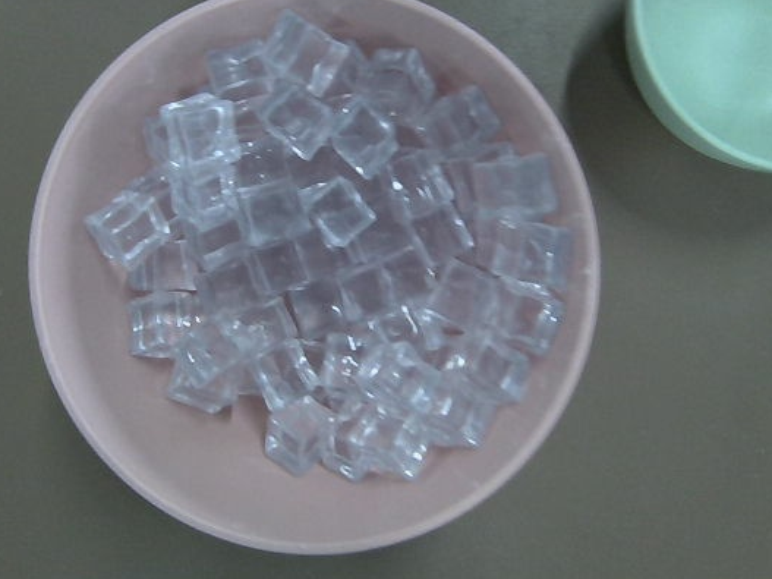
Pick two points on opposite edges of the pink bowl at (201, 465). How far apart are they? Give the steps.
True size ≈ 19.7 cm
Opposite edges: (30, 268), (598, 268)
Size in pixels = 598 − 30 = 568 px
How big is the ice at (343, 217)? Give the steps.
True size ≈ 2.4 cm
Opposite edges: (324, 185), (355, 237)
Size in pixels = √((355 − 324)² + (237 − 185)²) = 61 px
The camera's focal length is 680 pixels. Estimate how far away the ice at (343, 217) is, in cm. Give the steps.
Distance = focal length × true size / size in pixels = 680 × 2.4 / 61 = 26.8 cm
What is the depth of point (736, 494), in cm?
32.0
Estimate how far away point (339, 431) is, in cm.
28.2
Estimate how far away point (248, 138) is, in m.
0.272
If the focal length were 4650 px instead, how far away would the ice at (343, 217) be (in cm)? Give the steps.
Distance = focal length × true size / size in pixels = 4650 × 2.4 / 61 = 183.0 cm
